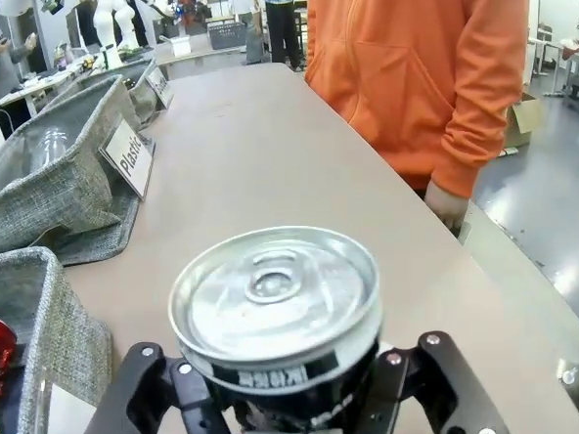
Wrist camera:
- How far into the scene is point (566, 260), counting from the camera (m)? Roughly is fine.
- ~1.33 m
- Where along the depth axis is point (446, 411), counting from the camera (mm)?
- ~84 mm
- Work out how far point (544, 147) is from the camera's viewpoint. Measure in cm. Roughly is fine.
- ~230 cm
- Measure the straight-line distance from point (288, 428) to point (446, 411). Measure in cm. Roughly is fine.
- ~5 cm
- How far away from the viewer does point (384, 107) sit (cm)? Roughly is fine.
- ~56 cm
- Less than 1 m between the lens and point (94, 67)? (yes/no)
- No
